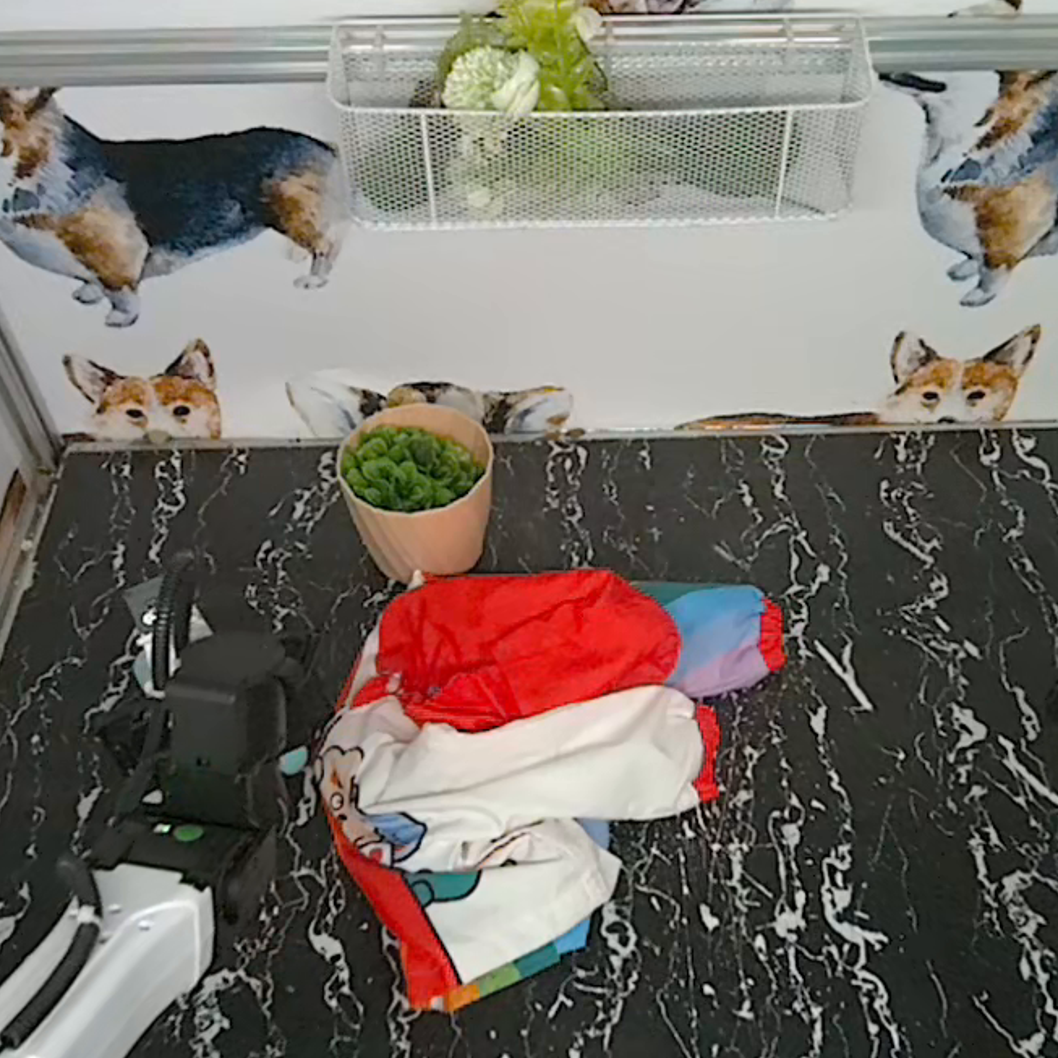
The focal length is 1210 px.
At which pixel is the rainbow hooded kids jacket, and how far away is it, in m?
(498, 728), 0.923 m
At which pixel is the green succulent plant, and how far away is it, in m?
(396, 470), 1.042 m
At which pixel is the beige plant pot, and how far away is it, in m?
(410, 546), 1.054 m
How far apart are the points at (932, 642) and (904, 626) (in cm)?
2.8
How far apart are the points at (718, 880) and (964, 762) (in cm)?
23.4
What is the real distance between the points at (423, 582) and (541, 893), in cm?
32.2
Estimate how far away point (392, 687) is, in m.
1.024
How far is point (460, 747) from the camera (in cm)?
91.5
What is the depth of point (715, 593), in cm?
108.4
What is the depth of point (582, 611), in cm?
100.9
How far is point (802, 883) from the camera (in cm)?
93.1
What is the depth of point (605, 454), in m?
1.231
